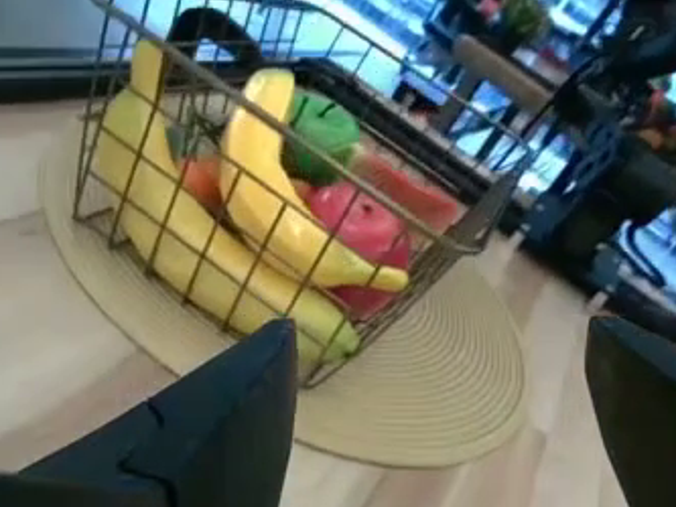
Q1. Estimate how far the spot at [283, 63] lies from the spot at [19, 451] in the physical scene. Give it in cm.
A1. 56.7 cm

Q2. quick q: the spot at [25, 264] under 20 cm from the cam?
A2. no

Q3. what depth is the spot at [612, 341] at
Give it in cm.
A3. 9.5 cm

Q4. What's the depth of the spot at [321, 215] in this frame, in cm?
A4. 37.8 cm

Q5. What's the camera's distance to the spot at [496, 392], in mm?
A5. 447 mm

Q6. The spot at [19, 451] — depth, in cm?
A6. 25.3 cm

